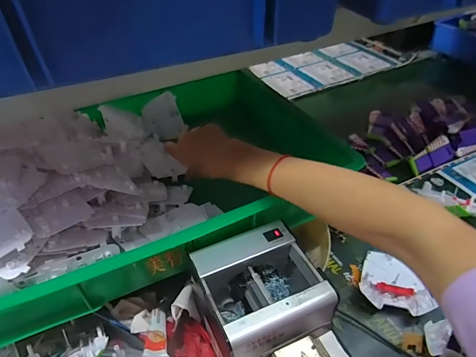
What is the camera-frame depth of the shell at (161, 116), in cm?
63.6
